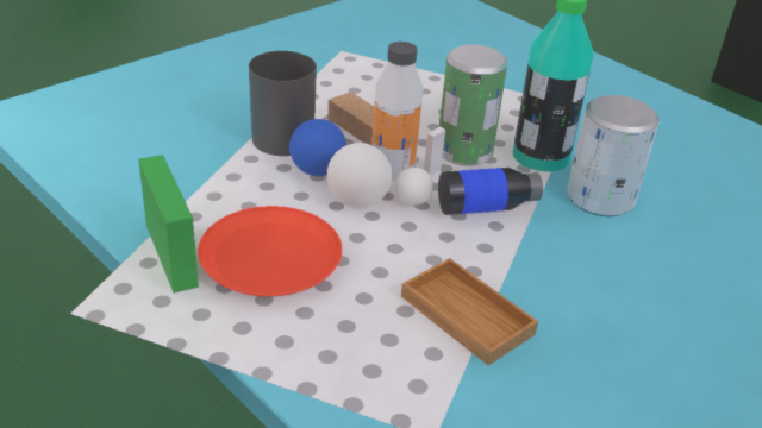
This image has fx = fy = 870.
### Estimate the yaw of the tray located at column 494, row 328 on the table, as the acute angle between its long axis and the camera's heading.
44°

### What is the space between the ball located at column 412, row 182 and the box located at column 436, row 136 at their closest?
3.3 cm

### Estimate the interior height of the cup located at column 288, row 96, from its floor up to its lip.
8.8 cm

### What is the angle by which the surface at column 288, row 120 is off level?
89°

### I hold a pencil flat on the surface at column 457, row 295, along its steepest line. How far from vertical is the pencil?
90°

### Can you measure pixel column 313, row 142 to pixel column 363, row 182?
8.2 cm

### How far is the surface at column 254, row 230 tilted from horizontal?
1°

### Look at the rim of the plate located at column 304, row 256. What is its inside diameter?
13.2 cm

